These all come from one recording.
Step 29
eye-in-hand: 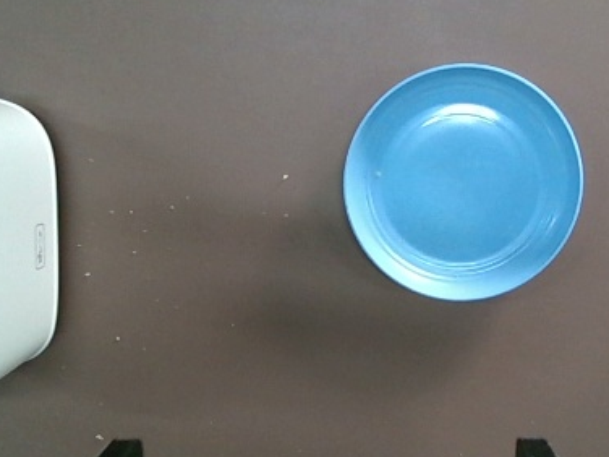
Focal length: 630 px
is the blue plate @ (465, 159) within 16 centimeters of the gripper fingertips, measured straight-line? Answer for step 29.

Nope

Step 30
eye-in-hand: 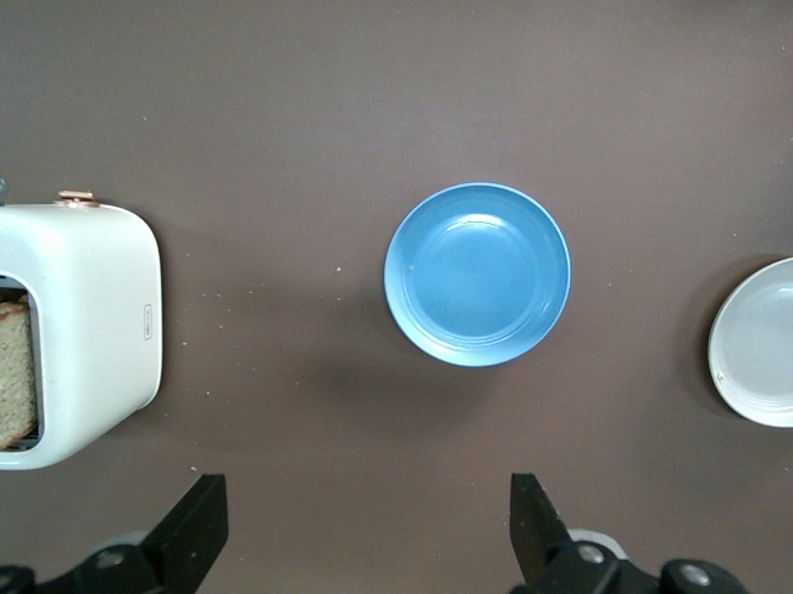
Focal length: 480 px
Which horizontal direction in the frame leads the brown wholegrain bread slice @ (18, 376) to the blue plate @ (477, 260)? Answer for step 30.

Right

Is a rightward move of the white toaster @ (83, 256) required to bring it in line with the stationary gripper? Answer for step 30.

Yep

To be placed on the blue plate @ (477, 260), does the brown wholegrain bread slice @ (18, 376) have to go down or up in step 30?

Up

